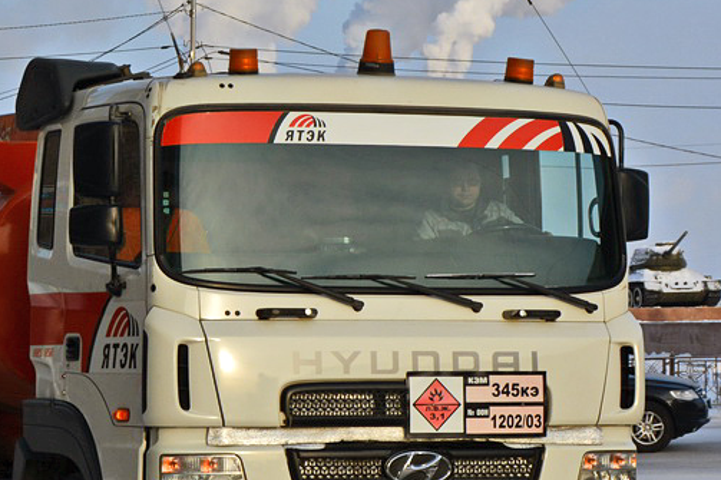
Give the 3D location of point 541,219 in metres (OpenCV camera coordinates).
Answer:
(0.76, -0.08, 8.08)

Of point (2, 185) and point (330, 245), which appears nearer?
point (330, 245)

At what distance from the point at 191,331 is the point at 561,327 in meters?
1.57

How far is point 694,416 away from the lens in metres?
27.4

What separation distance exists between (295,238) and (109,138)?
874 millimetres

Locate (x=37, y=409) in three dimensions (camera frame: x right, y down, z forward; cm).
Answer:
(-146, 77, 853)

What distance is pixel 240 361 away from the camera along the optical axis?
7401mm

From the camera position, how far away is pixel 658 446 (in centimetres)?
2757

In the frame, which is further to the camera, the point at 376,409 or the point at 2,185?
the point at 2,185

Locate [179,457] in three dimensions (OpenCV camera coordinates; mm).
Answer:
(-707, 853, 7424)

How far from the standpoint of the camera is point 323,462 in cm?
751

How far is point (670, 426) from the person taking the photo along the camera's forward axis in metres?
27.4

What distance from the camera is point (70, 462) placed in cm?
838

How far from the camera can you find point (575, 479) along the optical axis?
26.0ft

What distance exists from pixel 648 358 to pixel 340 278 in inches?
1598

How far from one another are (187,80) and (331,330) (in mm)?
1223

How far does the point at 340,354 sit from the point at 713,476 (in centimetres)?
1753

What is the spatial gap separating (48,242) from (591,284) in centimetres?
247

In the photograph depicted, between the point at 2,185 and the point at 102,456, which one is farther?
the point at 2,185

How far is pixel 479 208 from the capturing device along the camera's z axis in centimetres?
798

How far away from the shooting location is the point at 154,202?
301 inches
